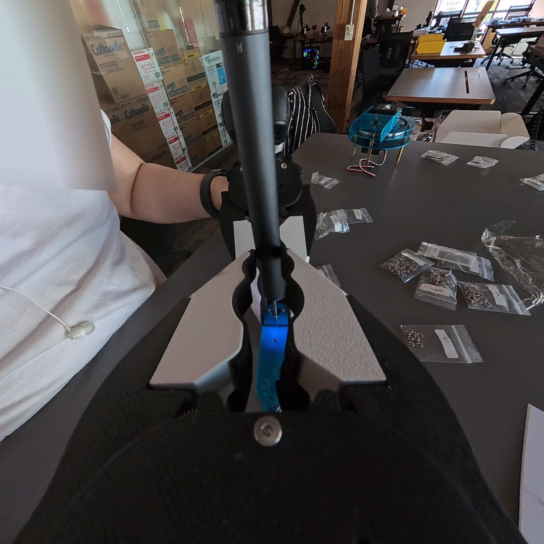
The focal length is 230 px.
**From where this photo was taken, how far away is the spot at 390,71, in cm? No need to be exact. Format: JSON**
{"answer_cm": 320}

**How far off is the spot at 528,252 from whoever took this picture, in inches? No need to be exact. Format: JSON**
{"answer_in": 12}

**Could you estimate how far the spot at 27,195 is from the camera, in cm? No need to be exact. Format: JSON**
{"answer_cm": 21}

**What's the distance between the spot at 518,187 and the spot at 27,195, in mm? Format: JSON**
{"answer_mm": 699}

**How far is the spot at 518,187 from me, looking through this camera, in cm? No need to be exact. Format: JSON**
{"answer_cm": 41}

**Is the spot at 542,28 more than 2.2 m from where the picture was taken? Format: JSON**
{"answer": true}

